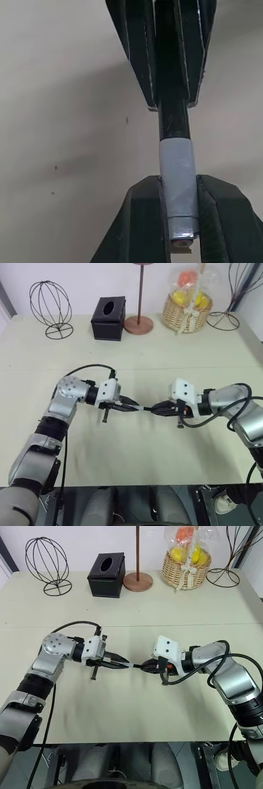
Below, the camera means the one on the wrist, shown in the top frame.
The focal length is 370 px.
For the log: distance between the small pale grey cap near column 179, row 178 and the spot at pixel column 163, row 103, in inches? approx 1.0 inches
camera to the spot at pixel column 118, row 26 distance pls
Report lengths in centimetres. Its depth is about 11.4 centimetres.
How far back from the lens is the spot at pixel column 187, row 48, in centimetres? About 11.1 centimetres from the camera.
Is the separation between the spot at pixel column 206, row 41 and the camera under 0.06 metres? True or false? false
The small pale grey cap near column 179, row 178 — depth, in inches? Maybe 3.7 inches.
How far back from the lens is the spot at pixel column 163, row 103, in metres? Approximately 0.109 metres.
